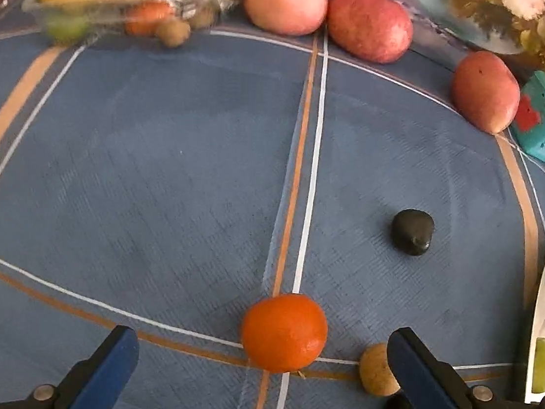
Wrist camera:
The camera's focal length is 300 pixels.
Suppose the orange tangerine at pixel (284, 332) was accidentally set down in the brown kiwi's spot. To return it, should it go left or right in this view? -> left
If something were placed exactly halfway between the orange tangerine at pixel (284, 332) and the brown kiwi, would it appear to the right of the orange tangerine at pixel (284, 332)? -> yes
